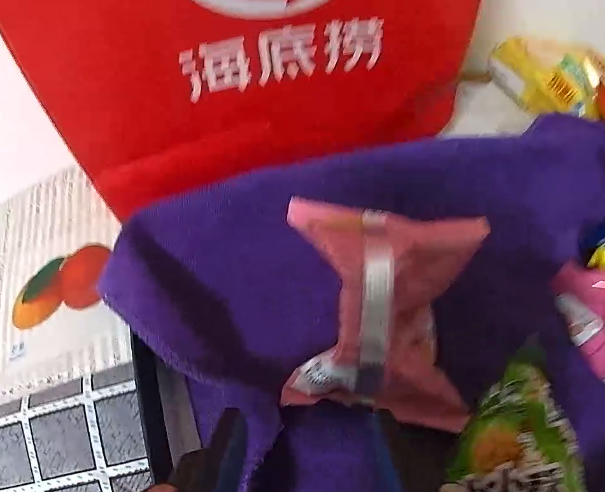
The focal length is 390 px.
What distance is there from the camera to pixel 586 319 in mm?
143

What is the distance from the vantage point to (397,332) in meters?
0.13

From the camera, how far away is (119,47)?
139mm

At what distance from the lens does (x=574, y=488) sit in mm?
91

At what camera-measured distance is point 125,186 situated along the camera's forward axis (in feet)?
0.66

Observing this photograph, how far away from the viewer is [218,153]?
0.21 meters

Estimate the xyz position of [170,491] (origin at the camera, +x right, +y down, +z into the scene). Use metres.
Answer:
(-0.029, 0.052, 0.069)

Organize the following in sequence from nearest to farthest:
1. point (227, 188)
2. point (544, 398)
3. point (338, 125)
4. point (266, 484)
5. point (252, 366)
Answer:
point (544, 398) → point (266, 484) → point (252, 366) → point (227, 188) → point (338, 125)

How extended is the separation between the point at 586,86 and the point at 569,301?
0.22 metres

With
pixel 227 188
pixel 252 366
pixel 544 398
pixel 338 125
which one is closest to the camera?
pixel 544 398

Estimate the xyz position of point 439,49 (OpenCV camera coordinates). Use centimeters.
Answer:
(7.3, -11.2, 18.8)

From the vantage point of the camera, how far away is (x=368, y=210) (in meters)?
0.20

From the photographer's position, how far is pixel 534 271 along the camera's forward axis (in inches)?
7.61

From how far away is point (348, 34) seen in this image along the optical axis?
0.551 ft

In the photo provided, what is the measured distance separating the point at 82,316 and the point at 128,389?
59 mm

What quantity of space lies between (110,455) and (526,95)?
395 mm

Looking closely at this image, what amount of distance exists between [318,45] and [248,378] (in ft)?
0.51

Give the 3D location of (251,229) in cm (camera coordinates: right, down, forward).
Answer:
(-2.5, -0.8, 19.3)

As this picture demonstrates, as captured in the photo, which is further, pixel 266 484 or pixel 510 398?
pixel 266 484

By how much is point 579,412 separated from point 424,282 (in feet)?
0.35

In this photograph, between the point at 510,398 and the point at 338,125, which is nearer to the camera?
the point at 510,398

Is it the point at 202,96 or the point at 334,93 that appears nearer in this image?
the point at 202,96
